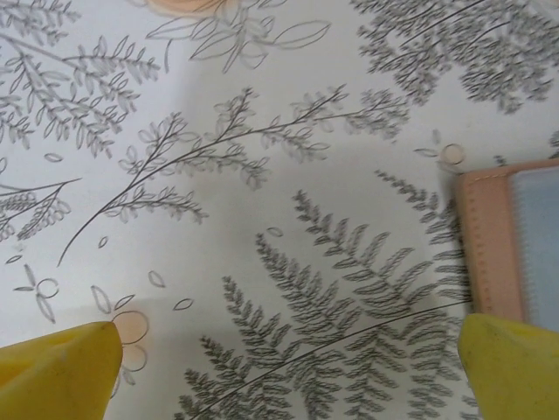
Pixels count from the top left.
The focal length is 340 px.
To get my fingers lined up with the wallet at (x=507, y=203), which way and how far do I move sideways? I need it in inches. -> 3.0 in right.
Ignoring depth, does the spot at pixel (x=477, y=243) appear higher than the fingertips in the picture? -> Yes.
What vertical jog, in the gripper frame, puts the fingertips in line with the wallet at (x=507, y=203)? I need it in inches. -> Go 0.9 in up.
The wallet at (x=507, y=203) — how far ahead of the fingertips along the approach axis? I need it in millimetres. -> Estimated 36 mm.
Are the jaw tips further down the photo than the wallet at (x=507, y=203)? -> Yes.
